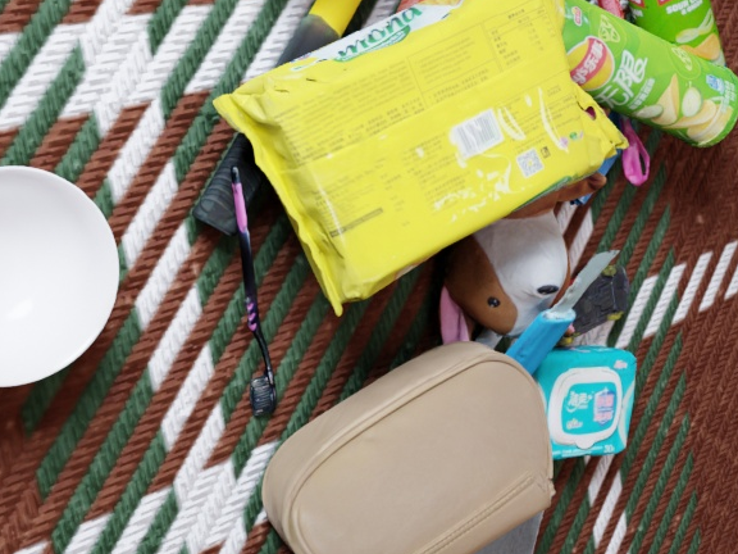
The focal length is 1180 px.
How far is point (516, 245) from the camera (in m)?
0.822
